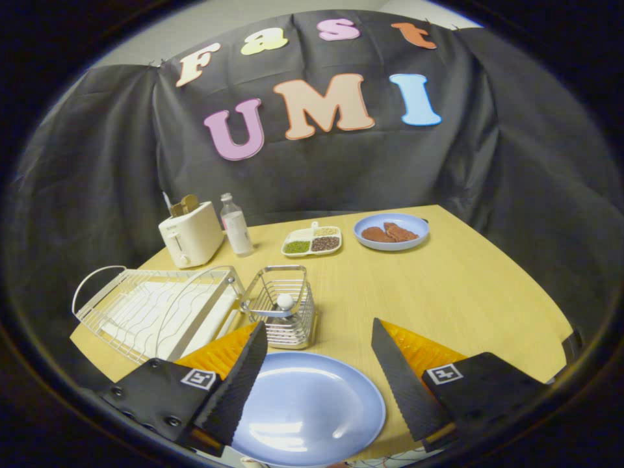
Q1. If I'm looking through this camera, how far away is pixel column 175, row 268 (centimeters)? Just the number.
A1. 57.5

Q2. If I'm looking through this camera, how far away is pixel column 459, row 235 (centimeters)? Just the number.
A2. 45.5

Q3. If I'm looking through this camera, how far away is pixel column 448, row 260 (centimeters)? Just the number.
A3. 38.1

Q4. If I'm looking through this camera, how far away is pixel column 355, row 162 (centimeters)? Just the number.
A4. 72.4

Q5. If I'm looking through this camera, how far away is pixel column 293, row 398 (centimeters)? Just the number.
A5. 18.4

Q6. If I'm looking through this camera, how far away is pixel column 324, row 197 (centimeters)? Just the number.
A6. 80.9

